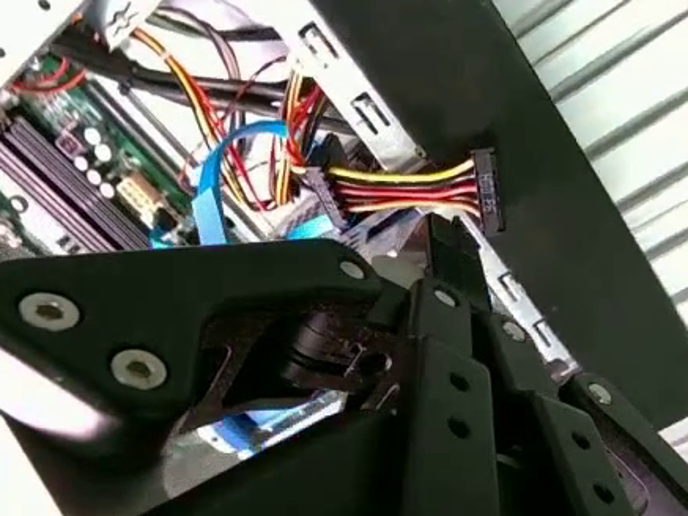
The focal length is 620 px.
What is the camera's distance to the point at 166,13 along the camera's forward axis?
1.012ft

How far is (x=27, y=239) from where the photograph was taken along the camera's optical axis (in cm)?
38.7

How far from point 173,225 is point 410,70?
0.228 m

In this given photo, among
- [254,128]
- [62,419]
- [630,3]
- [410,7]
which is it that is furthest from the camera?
[630,3]

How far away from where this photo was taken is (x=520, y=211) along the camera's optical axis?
0.180m

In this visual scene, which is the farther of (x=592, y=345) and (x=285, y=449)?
(x=592, y=345)

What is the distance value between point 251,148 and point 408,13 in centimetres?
20.4

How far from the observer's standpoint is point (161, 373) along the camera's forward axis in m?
0.075

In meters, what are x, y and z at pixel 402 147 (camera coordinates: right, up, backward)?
(0.017, 0.031, -0.179)

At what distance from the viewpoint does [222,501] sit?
0.217ft

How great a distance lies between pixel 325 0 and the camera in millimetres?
159

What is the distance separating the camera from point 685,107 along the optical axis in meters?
0.330

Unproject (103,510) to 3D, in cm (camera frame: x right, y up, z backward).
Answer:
(-2.6, -2.8, -6.8)

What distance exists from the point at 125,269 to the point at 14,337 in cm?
2.0

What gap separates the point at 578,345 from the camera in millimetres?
200

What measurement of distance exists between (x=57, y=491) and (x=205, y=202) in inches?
4.55

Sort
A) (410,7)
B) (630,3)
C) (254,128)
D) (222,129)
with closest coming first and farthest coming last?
1. (410,7)
2. (254,128)
3. (222,129)
4. (630,3)

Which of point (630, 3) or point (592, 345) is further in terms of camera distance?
point (630, 3)

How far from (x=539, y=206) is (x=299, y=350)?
0.099 m

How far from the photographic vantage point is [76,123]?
0.348 metres

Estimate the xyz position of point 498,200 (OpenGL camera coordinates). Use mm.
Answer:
(41, 15, -162)

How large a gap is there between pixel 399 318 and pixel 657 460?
53 millimetres

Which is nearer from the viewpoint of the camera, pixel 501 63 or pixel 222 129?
pixel 501 63
